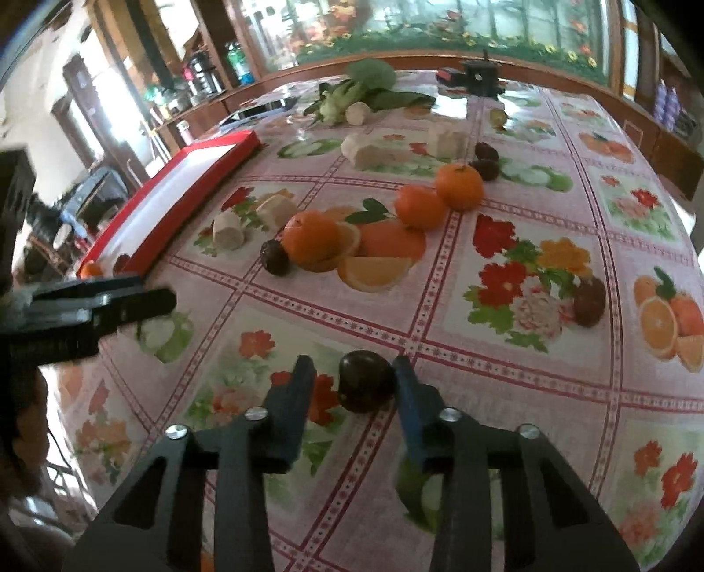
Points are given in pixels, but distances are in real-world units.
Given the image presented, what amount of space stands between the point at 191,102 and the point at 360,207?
1905 mm

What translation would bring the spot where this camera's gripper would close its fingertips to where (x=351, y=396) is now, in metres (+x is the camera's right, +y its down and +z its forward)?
(0.000, 0.007, -0.020)

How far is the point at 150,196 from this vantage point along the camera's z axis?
0.344 m

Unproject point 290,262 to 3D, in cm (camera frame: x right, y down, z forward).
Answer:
(-4.1, -2.2, 18.4)

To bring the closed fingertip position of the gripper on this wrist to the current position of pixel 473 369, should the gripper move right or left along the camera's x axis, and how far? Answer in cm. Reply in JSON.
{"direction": "right", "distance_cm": 5.9}

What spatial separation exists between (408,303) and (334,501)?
110 millimetres

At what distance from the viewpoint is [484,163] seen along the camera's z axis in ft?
0.596

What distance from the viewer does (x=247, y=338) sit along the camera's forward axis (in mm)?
158

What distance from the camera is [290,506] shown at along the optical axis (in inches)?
3.85

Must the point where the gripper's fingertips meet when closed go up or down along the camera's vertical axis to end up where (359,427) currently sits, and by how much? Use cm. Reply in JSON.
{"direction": "down", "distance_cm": 2.6}

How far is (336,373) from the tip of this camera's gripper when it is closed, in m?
0.010

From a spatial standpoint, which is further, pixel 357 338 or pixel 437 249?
pixel 437 249

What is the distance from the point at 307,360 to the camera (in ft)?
0.367

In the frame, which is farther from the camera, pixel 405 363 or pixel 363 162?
pixel 363 162

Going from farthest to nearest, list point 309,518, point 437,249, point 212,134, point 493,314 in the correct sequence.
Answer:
point 212,134, point 437,249, point 493,314, point 309,518

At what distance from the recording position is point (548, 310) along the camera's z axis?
12.2 cm

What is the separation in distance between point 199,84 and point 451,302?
6.700 ft

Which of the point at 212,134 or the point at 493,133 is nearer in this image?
the point at 493,133

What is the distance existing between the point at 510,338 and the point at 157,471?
156 mm

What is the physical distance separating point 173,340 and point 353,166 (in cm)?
21.6

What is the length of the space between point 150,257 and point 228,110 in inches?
58.00

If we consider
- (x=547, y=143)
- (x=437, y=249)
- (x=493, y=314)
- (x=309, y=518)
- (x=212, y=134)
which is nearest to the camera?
(x=309, y=518)

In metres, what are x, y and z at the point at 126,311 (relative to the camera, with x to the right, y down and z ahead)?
(-0.116, 0.009, 0.105)

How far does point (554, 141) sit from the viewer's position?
0.682ft

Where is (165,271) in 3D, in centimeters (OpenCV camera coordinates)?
(-17.9, -2.1, 21.9)

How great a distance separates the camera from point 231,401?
0.136 metres

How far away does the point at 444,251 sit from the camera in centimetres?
16.1
